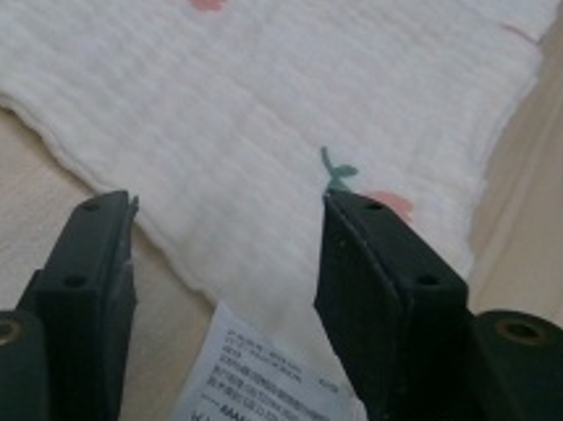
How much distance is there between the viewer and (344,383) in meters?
0.128

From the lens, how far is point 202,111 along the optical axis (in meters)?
0.145

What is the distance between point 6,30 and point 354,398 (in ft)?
0.387

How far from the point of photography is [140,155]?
13.1 centimetres

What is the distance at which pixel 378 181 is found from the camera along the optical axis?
159mm

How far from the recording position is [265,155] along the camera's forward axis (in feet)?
0.483

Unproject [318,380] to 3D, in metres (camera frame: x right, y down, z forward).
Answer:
(0.007, 0.036, 0.125)

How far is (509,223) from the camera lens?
0.173 metres

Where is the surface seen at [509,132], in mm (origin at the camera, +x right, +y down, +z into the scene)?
(69, -25, 193)

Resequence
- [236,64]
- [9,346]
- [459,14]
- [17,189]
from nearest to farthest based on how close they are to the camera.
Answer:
[9,346] → [17,189] → [236,64] → [459,14]

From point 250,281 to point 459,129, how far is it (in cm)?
9.0

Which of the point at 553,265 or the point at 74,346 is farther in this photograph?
the point at 553,265

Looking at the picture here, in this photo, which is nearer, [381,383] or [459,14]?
[381,383]

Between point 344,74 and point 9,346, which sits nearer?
point 9,346

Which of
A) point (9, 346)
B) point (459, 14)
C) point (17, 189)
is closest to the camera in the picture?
point (9, 346)

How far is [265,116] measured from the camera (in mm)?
153

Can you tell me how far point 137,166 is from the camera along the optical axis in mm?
129

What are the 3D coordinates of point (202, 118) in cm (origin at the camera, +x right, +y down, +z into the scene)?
(-2.0, -2.3, 14.4)

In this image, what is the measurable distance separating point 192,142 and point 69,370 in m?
0.080

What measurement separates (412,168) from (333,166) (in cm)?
2.5

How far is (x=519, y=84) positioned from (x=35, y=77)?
159 mm

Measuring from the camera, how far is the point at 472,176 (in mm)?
175
